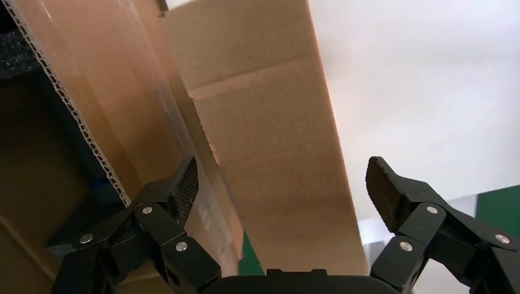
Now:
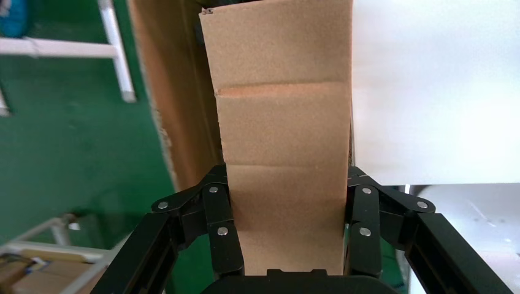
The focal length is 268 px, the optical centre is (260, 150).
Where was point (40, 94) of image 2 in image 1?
out of view
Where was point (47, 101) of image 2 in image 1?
out of view
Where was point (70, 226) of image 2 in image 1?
out of view
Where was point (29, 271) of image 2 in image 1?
out of view
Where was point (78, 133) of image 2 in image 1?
out of view
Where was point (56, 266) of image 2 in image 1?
out of view
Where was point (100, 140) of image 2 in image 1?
out of view
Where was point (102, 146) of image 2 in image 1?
out of view
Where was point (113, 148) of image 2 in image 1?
out of view
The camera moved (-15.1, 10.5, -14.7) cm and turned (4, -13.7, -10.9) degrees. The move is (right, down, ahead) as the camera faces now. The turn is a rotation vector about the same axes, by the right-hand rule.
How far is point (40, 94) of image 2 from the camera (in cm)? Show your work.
In image 1: out of view, so can't triangulate
Estimated depth ≈ 151.5 cm
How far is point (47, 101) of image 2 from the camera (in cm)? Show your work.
In image 1: out of view, so can't triangulate
Estimated depth ≈ 151.8 cm
